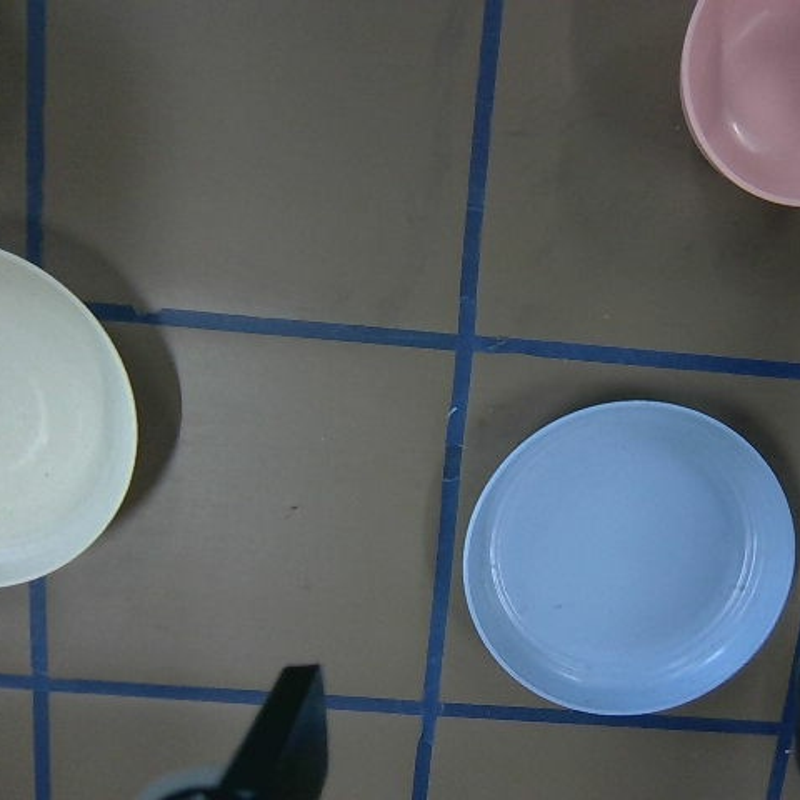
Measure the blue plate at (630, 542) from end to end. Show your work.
True size ~ 20.1 cm
Opposite edges: (464, 558), (794, 558)
Size in the image = 794 - 464 = 330 px
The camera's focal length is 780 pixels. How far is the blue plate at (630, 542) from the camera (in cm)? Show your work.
Depth = focal length * true size / size in the image = 780 * 20.1 / 330 = 47.5 cm
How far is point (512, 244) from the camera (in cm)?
44.8
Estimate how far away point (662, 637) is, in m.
0.50
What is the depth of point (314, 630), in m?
0.49
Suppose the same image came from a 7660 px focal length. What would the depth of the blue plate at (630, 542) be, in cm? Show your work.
Depth = focal length * true size / size in the image = 7660 * 20.1 / 330 = 466.6 cm
